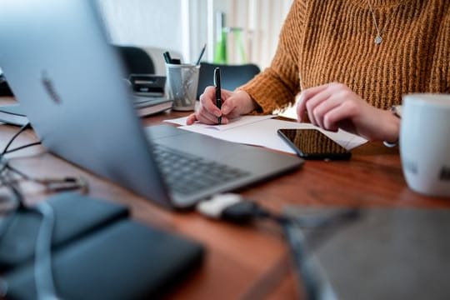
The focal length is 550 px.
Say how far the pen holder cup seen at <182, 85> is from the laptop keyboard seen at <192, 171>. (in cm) roughly 54.3 centimetres
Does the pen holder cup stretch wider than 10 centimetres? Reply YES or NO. NO
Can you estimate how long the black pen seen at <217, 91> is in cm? roughly 11.7 centimetres
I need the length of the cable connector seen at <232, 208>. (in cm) roughly 9.0 centimetres
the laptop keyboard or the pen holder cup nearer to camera the laptop keyboard
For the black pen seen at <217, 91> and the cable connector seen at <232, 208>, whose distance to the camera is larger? the black pen
